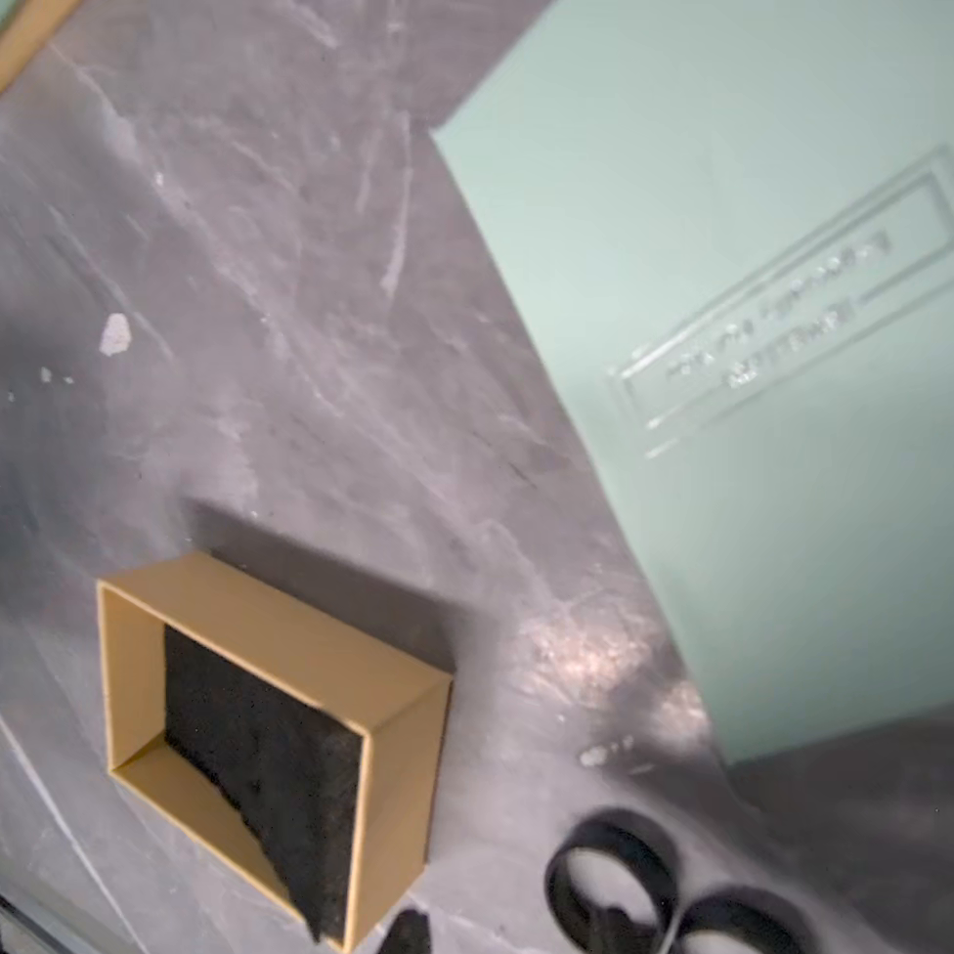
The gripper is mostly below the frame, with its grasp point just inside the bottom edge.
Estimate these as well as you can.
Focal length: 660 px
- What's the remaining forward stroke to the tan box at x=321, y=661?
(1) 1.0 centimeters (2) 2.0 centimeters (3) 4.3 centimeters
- 3
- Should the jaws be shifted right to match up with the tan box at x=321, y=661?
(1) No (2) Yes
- 1
